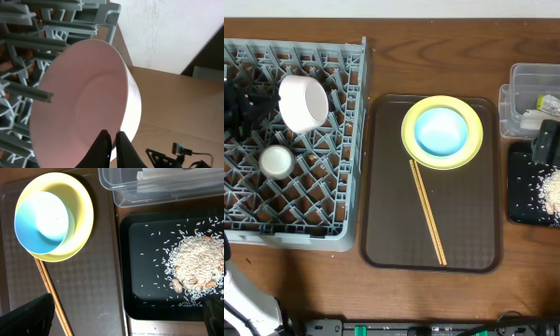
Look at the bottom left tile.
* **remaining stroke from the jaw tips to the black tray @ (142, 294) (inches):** 7
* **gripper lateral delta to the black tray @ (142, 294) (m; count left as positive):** -0.03
